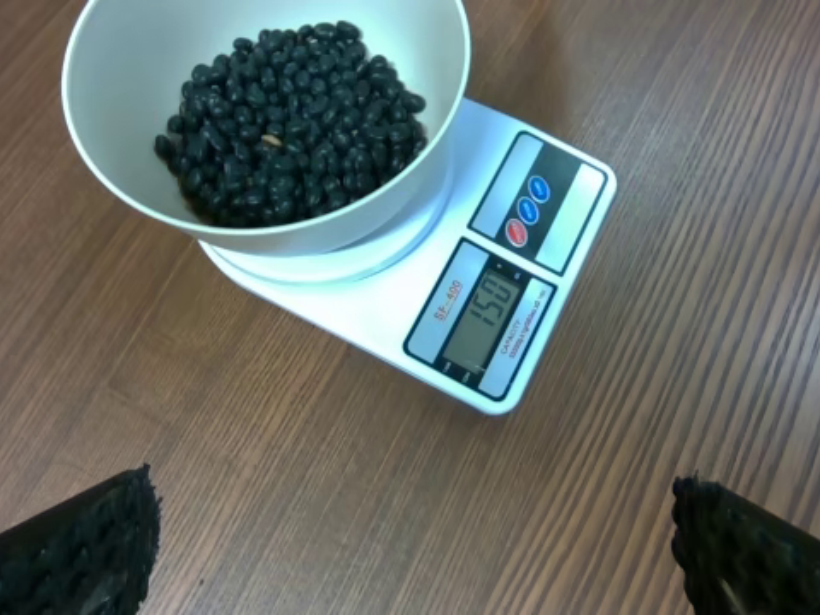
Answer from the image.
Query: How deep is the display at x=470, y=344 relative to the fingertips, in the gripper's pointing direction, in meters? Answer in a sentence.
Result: The forward distance from the fingertips along the approach axis to the display at x=470, y=344 is 0.168 m.
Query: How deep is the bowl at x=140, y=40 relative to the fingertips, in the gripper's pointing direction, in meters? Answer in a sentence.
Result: The forward distance from the fingertips along the approach axis to the bowl at x=140, y=40 is 0.215 m.
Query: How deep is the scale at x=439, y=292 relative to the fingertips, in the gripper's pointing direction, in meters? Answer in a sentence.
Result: The forward distance from the fingertips along the approach axis to the scale at x=439, y=292 is 0.183 m.
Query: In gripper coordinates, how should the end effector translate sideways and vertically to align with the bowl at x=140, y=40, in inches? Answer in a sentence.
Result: Move the gripper 5.3 in to the left and 2.8 in up.
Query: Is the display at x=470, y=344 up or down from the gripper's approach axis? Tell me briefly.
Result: It's down in the gripper's frame.
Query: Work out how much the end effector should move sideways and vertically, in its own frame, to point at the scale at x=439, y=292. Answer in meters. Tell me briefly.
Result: Shift 0.006 m to the right and 0.043 m down.
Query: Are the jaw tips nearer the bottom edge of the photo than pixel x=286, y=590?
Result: No.
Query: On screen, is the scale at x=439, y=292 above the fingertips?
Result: Yes.
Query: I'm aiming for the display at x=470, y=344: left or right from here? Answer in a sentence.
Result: Horizontally, the display at x=470, y=344 is offset from the gripper to the right.
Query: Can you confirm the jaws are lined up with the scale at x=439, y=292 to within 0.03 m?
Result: No
